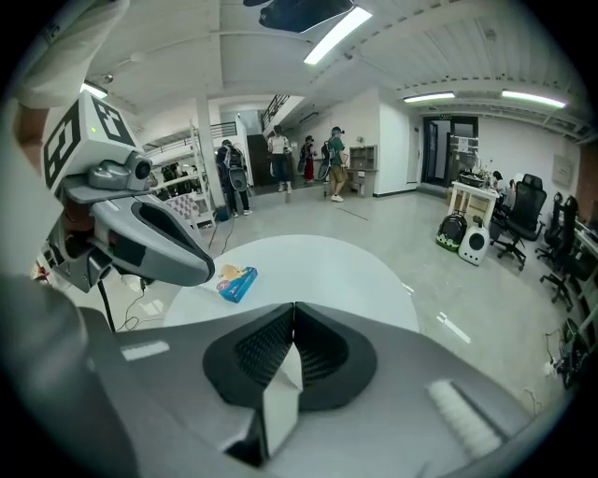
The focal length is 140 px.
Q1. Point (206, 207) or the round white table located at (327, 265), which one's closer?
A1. The round white table located at (327, 265)

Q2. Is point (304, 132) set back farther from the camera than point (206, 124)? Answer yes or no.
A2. Yes

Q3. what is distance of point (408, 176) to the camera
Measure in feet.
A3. ~11.0 feet

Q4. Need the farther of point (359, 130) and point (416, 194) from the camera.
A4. Point (416, 194)

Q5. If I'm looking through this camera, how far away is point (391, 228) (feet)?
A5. ~5.8 feet

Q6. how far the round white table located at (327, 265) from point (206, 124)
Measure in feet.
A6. ~10.6 feet

